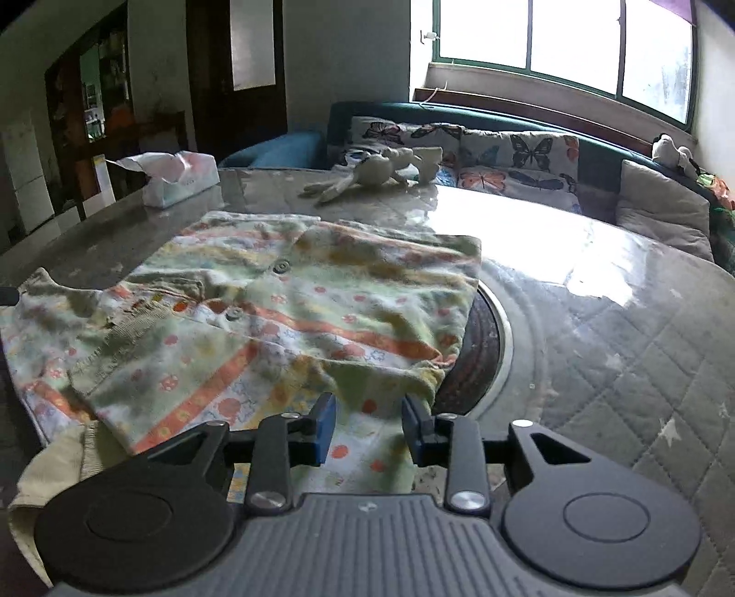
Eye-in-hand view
Q1. From where this photo was taken, how far away is the point at (414,286) in centimeters?
A1. 28.1 centimeters.

Q2. From where this photo was taken, how far away is the point at (631,295) in centimeters?
A2. 27.9 centimeters.

Q3. From where this photo was taken, how far away is the point at (275,483) in centimeters?
A3. 6.2 centimeters.

